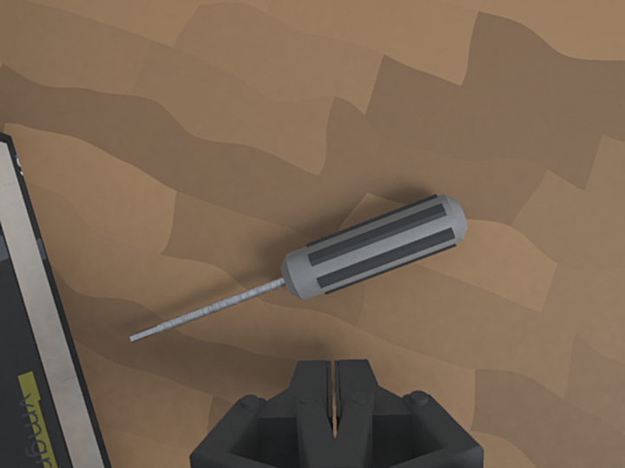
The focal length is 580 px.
point (176, 151) depth value = 20 cm
point (336, 200) depth value = 19 cm
point (411, 94) depth value = 19 cm
the screwdriver at (352, 255) depth value = 17 cm
point (15, 99) depth value = 21 cm
point (254, 328) depth value = 19 cm
point (70, 237) depth from viewpoint = 20 cm
